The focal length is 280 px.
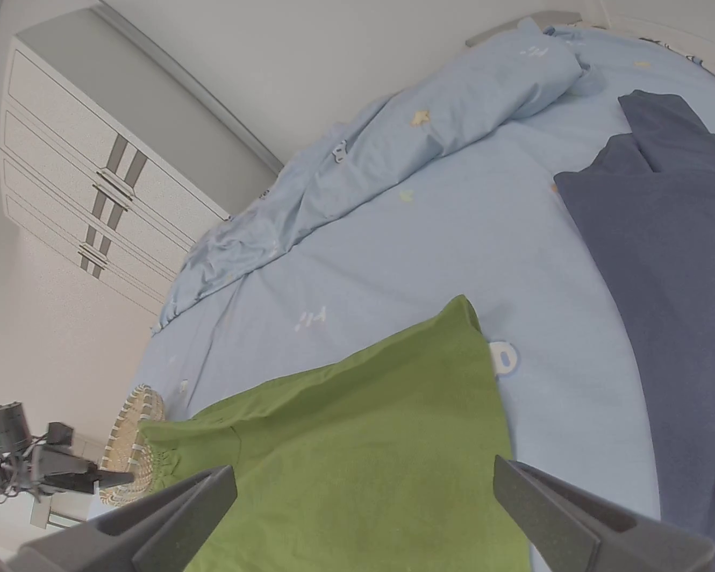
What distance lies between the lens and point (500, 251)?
0.797ft

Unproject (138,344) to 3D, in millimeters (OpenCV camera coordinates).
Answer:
(-2018, 470, 2114)

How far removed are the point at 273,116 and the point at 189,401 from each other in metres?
1.441

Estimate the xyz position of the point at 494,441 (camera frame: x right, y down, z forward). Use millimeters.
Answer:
(86, 93, 144)

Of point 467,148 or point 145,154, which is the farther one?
point 145,154

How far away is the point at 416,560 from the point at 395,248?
0.308 metres

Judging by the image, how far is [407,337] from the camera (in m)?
0.207

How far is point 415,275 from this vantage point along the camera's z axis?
11.52 inches

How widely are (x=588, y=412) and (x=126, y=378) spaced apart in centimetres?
314.2

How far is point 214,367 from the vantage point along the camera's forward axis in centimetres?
46.9

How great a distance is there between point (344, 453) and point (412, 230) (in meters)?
0.264

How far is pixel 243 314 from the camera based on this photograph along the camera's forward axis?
0.518 metres

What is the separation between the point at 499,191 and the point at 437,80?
12.44 inches

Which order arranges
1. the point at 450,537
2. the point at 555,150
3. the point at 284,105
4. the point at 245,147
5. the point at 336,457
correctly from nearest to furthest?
1. the point at 450,537
2. the point at 336,457
3. the point at 555,150
4. the point at 284,105
5. the point at 245,147

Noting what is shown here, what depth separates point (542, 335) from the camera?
17.5 cm

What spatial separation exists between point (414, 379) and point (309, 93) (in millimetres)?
1499

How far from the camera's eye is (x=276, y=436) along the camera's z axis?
234mm

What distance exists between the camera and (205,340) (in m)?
0.583

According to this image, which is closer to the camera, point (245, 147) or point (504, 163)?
point (504, 163)

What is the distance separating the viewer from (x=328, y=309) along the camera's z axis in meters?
0.352

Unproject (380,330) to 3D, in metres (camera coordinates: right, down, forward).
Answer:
(0.023, 0.044, 0.275)

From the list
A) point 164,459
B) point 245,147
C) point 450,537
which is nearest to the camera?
point 450,537

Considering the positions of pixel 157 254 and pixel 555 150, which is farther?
pixel 157 254
